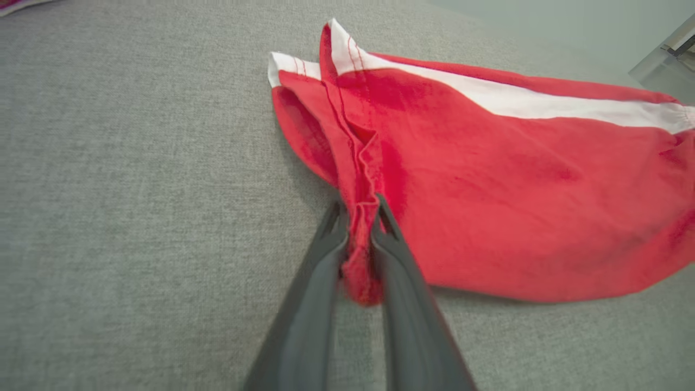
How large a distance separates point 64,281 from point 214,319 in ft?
0.17

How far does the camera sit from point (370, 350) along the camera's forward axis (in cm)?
9.8

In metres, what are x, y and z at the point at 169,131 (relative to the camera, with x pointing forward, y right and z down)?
(0.118, -0.080, -0.025)

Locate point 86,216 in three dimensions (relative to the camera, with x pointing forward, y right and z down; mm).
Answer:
(93, -95, 11)

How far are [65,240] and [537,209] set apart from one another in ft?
0.67

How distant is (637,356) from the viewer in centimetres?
13.3

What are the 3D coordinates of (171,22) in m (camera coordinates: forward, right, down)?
(0.158, -0.108, -0.101)

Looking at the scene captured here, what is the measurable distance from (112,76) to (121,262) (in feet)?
0.32

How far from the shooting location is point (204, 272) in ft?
0.31

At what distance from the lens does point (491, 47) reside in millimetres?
268

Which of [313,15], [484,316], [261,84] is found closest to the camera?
[484,316]

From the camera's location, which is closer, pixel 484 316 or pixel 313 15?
pixel 484 316

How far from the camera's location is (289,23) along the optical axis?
0.623 ft

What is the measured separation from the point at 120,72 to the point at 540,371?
0.800ft

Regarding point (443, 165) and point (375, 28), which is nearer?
point (443, 165)

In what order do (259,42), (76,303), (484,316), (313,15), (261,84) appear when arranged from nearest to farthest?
(76,303), (484,316), (261,84), (259,42), (313,15)

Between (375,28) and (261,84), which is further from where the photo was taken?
(375,28)

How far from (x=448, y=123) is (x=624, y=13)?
38.75 inches

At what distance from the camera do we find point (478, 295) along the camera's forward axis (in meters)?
0.12

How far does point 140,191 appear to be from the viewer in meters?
0.10

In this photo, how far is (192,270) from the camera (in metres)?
0.09

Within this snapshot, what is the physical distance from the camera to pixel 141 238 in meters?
0.10

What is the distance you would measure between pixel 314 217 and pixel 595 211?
157 millimetres
